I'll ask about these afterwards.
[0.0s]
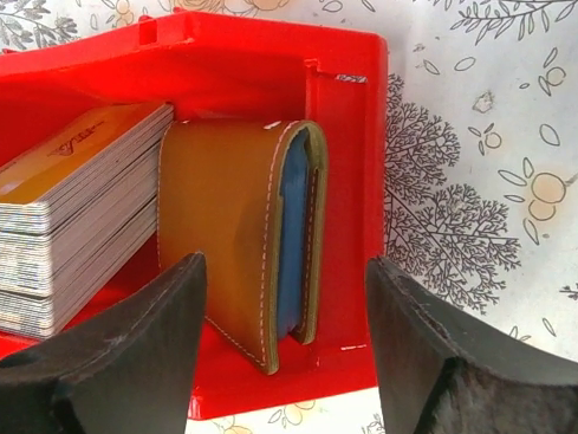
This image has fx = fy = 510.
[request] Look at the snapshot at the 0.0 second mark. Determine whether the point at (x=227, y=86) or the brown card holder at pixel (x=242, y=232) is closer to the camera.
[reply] brown card holder at pixel (x=242, y=232)
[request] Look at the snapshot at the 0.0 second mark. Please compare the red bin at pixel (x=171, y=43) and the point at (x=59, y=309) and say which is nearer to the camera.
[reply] red bin at pixel (x=171, y=43)
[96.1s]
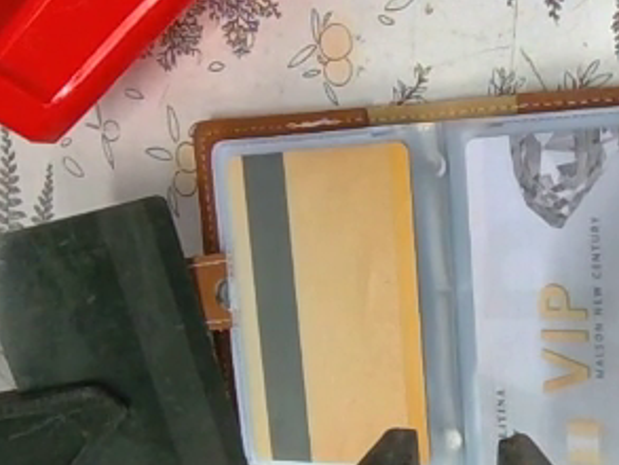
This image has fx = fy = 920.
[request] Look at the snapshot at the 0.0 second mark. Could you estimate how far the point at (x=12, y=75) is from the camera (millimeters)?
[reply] 189
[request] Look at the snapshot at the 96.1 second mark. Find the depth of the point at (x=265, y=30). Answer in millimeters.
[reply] 269
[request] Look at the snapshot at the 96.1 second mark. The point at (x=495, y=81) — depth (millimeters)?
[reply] 231
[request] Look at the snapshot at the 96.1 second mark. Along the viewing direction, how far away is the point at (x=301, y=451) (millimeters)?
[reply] 256
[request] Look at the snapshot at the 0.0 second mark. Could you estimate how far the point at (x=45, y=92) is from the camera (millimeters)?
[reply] 212
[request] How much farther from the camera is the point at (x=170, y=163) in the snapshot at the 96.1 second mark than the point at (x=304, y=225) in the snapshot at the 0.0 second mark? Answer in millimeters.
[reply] 132
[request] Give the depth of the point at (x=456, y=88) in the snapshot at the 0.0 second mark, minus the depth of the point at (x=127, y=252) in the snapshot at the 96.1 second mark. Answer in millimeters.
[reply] -78
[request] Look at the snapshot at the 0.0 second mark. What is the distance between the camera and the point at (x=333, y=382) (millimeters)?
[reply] 166
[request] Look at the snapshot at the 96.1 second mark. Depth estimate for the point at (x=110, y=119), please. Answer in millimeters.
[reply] 304
